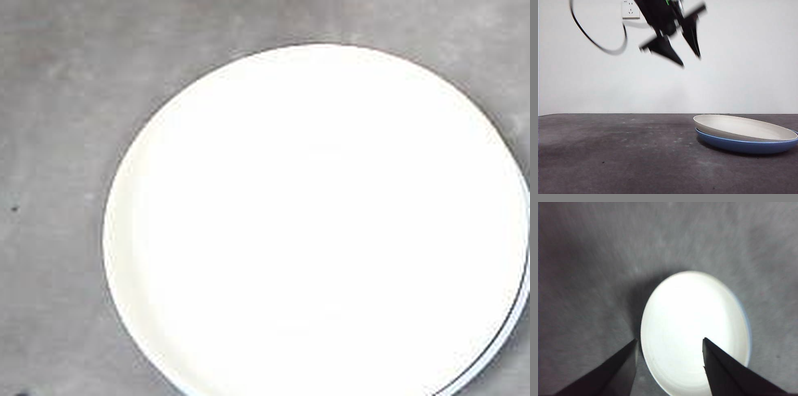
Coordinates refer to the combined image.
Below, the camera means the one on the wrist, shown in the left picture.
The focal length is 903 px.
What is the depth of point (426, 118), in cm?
47.4
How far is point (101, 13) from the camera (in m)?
0.569
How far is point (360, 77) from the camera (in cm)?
49.2
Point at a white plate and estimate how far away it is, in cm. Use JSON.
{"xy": [318, 237], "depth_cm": 46.0}
